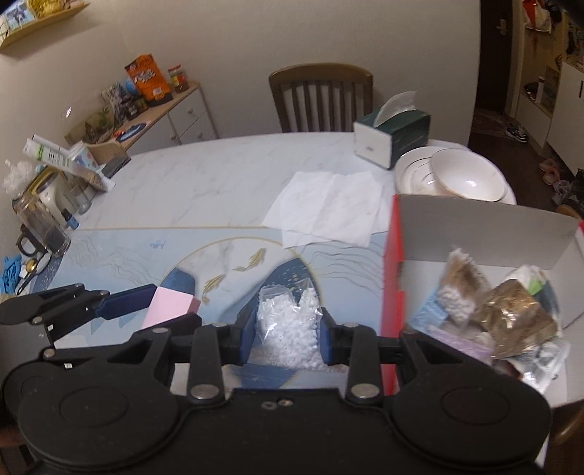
Let me know the depth of the table mat at (120, 251). Roughly is fine.
45 cm

What's the distance from my viewpoint to point (435, 279)? Roughly is fine.
30 cm

From the camera's viewpoint, is point (70, 230) closer in than point (498, 245)?
Nope

how far point (70, 230) from the table mat at (120, 251)
Roughly is fine.
28 cm

what depth is point (266, 133) at
Roughly is fine.
127 cm

Taking depth into account, what's the distance between point (498, 245) and point (244, 286)? Roughly is fine.
33 cm

Please tell me the depth of point (73, 364) as seen from the camera. Roughly is fine.
10 cm

